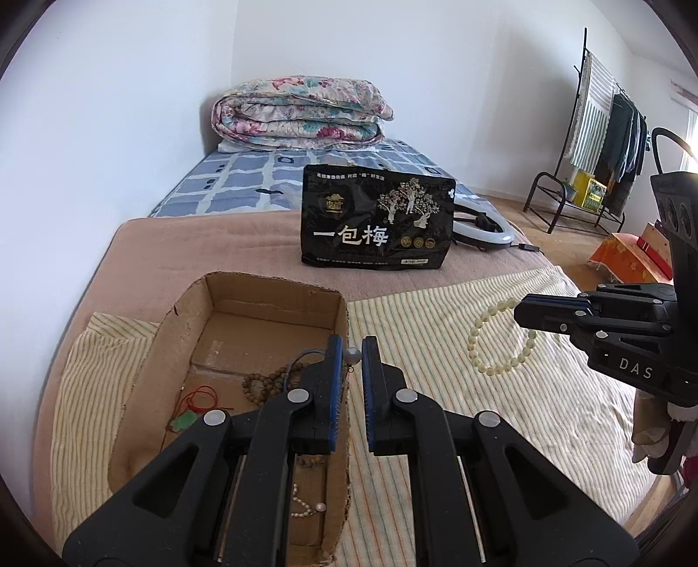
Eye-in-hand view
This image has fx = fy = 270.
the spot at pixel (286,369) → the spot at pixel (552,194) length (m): 2.136
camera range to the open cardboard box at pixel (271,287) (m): 0.281
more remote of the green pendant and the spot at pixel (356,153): spot at pixel (356,153)
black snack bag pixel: (377,224)
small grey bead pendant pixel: (352,356)
